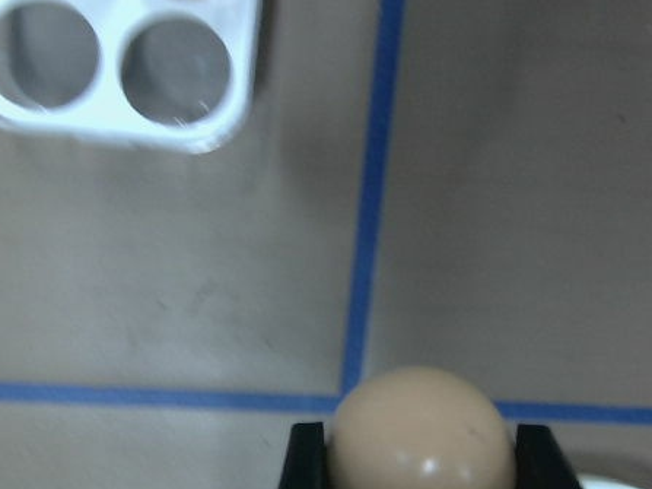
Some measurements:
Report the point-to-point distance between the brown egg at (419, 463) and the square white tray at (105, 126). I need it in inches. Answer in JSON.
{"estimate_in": 6.9}

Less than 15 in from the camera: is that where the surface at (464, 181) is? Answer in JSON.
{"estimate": true}

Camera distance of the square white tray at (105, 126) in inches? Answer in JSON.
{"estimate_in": 9.8}

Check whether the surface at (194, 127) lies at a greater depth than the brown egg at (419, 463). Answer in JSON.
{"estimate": true}

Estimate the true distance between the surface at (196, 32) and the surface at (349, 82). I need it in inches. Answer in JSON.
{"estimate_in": 2.5}

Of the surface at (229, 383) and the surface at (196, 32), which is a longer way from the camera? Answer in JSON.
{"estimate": "surface at (229, 383)"}

